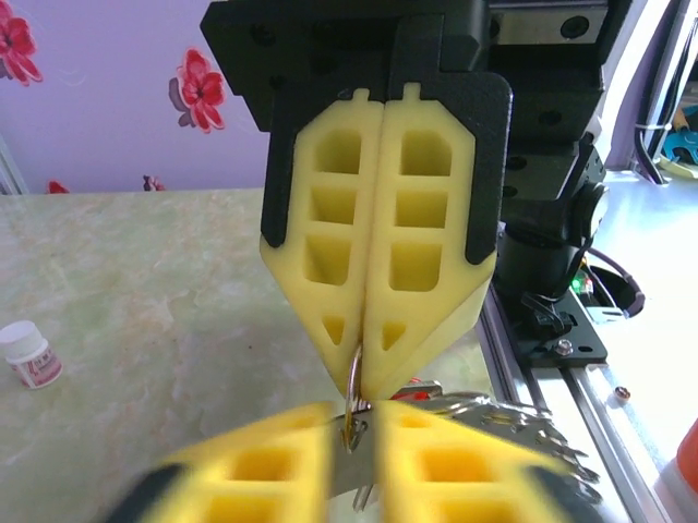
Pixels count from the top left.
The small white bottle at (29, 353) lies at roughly 329 mm from the camera.
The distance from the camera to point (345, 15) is 98 mm.
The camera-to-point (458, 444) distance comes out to 71 mm.
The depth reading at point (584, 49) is 106 mm.
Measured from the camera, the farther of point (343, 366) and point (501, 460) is point (343, 366).
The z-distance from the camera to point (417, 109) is 89 mm.
